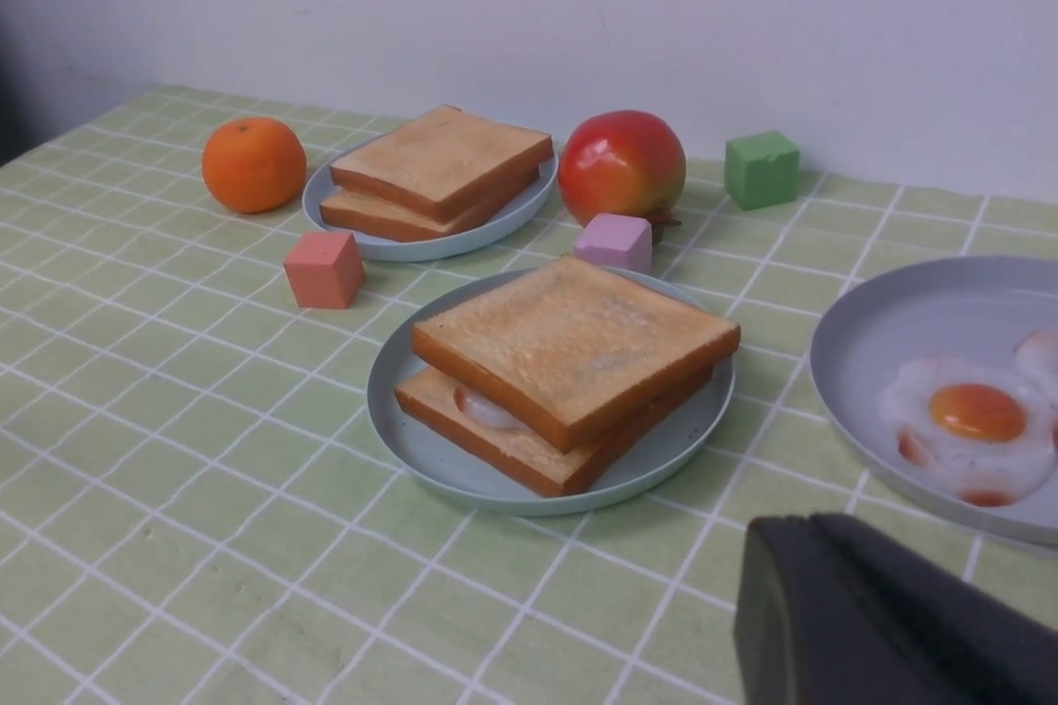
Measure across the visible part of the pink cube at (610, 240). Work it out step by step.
True size ≈ 4.2 cm
Edges: (580, 235), (652, 247)
Apparent size = sqrt((652 - 580)^2 + (247 - 235)^2) = 73 px
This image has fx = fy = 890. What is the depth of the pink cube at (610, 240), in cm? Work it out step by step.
Distance = focal length * true size / apparent size = 890 * 4.2 / 73 = 51.2 cm
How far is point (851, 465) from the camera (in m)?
0.400
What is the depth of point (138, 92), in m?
1.024
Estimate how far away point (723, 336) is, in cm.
42.2
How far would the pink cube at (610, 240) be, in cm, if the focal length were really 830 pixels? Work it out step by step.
Distance = focal length * true size / apparent size = 830 * 4.2 / 73 = 47.8 cm
